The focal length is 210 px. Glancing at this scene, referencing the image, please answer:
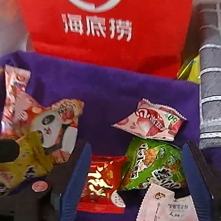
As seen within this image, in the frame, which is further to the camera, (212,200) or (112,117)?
(112,117)

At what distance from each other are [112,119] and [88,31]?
0.116 m

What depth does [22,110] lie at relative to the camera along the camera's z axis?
216 millimetres

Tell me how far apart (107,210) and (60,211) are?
12.4 centimetres

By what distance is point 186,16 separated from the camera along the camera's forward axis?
20.5cm

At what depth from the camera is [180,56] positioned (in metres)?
0.254

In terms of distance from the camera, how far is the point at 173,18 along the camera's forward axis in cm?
21.1

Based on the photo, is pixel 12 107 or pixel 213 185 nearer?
pixel 213 185

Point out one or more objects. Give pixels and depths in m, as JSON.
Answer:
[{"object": "red packet", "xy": [101, 184], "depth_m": 0.193}, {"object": "green packet", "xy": [153, 163], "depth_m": 0.187}]

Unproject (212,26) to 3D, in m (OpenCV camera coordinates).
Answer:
(0.143, -0.119, 0.261)

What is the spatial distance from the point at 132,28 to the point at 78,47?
0.089 meters

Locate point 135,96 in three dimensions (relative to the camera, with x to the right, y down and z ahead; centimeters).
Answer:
(3.3, -1.8, 27.9)

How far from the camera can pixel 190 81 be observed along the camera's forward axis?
256 millimetres

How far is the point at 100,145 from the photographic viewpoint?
9.75 inches

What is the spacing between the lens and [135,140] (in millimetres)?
245

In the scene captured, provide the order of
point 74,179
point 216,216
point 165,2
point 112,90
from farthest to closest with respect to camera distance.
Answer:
point 112,90 → point 165,2 → point 74,179 → point 216,216

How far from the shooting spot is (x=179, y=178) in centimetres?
18.8

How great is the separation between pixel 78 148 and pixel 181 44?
19.2 centimetres
